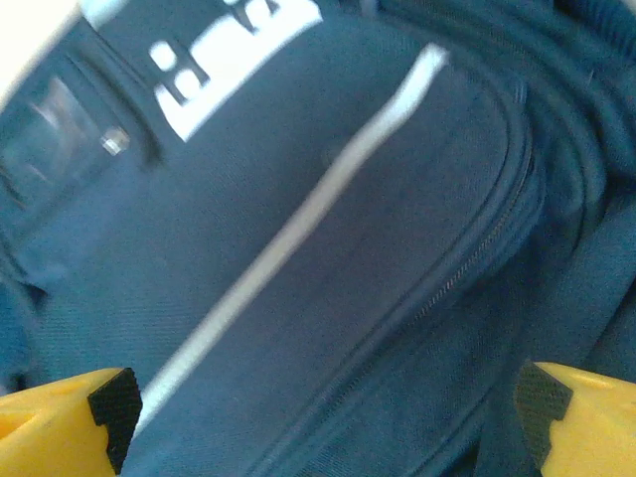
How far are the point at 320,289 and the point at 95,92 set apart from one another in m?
0.225

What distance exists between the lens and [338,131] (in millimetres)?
166

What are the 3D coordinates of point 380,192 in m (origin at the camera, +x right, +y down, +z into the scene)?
(0.024, -0.019, 0.151)

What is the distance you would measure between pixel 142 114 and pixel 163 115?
1.8cm

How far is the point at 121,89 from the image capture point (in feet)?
0.839

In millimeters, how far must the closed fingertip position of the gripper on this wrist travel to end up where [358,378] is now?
46

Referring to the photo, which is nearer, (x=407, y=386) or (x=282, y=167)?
(x=407, y=386)

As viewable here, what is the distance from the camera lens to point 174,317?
0.175m

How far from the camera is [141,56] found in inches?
10.12

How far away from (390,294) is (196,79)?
0.178m

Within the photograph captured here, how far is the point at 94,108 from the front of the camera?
259mm

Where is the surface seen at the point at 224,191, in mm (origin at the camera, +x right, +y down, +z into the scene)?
(-44, -24, 186)

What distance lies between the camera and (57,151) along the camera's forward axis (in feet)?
0.860

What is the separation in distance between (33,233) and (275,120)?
17.9cm

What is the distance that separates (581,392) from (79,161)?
28.0cm

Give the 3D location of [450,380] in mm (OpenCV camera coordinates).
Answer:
(44, 45, 129)

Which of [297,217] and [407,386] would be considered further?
[297,217]

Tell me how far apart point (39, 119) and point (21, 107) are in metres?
0.029

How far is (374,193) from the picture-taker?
15.2cm

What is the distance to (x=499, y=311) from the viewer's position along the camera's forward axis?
13.3 cm

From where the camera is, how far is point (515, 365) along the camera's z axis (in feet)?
0.413

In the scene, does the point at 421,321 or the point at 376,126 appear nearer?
the point at 421,321

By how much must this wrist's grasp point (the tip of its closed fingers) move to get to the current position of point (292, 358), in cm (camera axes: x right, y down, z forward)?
(-1.1, 0.8, 5.1)

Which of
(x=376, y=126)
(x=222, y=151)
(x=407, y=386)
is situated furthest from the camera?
(x=222, y=151)

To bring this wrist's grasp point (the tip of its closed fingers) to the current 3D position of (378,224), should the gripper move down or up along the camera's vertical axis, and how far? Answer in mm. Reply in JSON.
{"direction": "up", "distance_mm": 41}

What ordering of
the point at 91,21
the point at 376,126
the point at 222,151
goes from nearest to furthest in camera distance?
the point at 376,126
the point at 222,151
the point at 91,21

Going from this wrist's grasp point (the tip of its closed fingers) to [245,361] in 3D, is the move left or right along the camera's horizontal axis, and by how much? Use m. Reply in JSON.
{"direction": "left", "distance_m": 0.030}
